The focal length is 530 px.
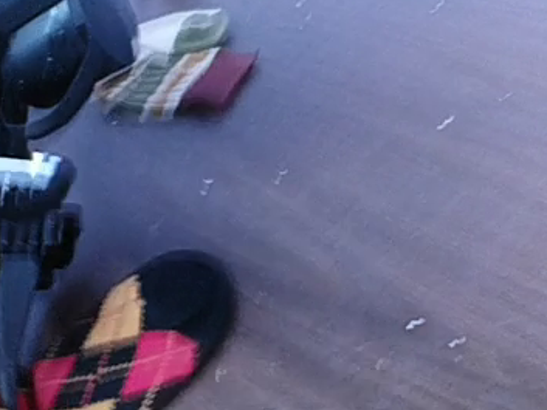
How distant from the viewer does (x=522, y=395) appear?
0.195 m

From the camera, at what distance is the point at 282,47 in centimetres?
44.7

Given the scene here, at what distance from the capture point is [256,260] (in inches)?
11.17

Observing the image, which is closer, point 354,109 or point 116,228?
point 116,228

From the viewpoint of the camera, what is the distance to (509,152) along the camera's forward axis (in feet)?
0.975

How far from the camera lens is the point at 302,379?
0.228 metres

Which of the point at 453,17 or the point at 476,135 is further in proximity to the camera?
the point at 453,17

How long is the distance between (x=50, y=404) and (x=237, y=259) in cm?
12.7

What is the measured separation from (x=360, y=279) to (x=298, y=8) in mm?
337

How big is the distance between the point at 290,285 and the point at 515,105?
199mm

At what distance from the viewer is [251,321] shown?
257 mm

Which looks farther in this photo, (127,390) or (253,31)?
(253,31)

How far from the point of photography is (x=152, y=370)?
0.237 m

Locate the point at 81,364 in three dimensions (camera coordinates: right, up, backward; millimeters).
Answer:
(-98, -79, -245)

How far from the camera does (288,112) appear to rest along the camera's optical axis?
37.4 centimetres

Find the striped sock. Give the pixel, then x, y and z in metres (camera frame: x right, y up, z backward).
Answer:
(174, 82), at (-0.082, 0.099, -0.419)

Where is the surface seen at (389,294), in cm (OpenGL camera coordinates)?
(5.6, -4.4, -24.9)

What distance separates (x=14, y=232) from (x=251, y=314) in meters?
0.122
